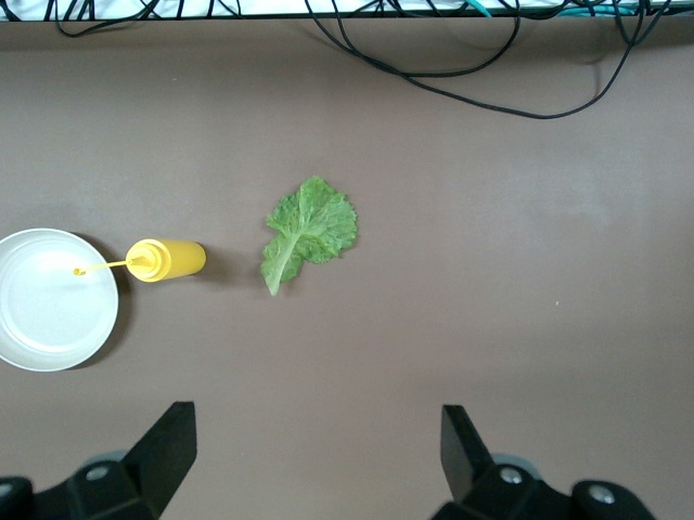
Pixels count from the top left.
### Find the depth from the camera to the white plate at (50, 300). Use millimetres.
590

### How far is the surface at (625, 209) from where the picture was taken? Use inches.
24.4

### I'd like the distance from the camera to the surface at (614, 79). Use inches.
24.2

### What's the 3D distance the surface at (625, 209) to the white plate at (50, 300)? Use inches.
33.3

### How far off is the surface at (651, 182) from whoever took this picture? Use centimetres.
62.0

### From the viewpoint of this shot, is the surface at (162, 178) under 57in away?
yes

